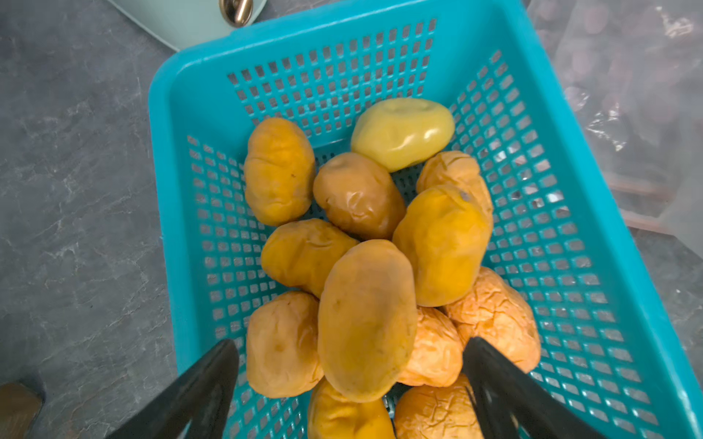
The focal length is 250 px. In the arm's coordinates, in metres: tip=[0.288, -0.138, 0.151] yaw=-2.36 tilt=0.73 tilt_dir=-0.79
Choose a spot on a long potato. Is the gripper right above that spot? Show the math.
Long potato: pixel (367, 319)
Spot straight below the gripper: (349, 341)
Error right in the picture ≈ 0.009 m
Error up in the picture ≈ 0.011 m
Picture right, in the arm's axes = (cos(yaw), sin(yaw)) = (cos(-2.36), sin(-2.36)) = (-0.710, -0.704)
Picture up, in the arm's axes = (-sin(yaw), cos(yaw)) = (0.704, -0.710)
Move = error right · picture right + error up · picture up = 0.009 · (-0.710, -0.704) + 0.011 · (0.704, -0.710) = (0.001, -0.014) m
New position = tip + move = (0.288, -0.138) + (0.001, -0.014) = (0.289, -0.152) m
Length of the move = √(0.001² + (-0.014)²) = 0.014 m
Lined up (within 0.02 m)? 0.014 < 0.02, so yes
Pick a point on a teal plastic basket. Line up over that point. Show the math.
Teal plastic basket: pixel (163, 197)
Spot straight below the gripper: (349, 341)
Error right in the picture ≈ -0.118 m
Error up in the picture ≈ 0.078 m
Picture right, in the arm's axes = (cos(yaw), sin(yaw)) = (cos(-2.36), sin(-2.36)) = (-0.710, -0.704)
Picture up, in the arm's axes = (-sin(yaw), cos(yaw)) = (0.704, -0.710)
Move = error right · picture right + error up · picture up = -0.118 · (-0.710, -0.704) + 0.078 · (0.704, -0.710) = (0.139, 0.028) m
New position = tip + move = (0.288, -0.138) + (0.139, 0.028) = (0.427, -0.110) m
Length of the move = √(0.139² + 0.028²) = 0.142 m
Lined up already (within 0.02 m)? 0.142 ≥ 0.02, so no
